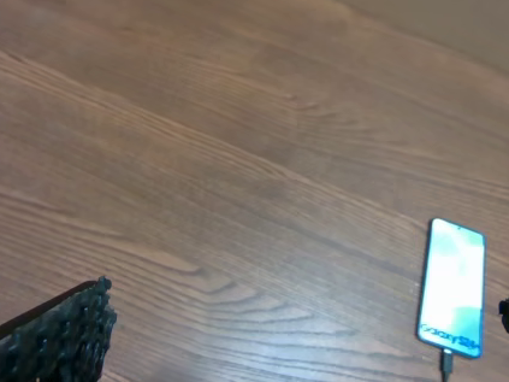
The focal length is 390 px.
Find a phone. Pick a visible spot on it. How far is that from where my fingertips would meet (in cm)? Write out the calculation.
Where the fingertips would meet: pixel (294, 304), depth ≈ 9.5 cm
Phone: pixel (454, 277), depth ≈ 47.8 cm
Forward = object depth - fingertip depth = 47.8 - 9.5 = 38.3 cm
Right of the fingertips ≈ 19.2 cm
Down from the fingertips ≈ 10.3 cm
Total distance = √(forward² + right² + down²) = √(38.3² + 19.2² + 10.3²) = 44.1 cm
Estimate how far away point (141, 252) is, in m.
0.42
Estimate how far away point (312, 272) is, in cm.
45.0
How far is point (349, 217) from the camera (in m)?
0.50
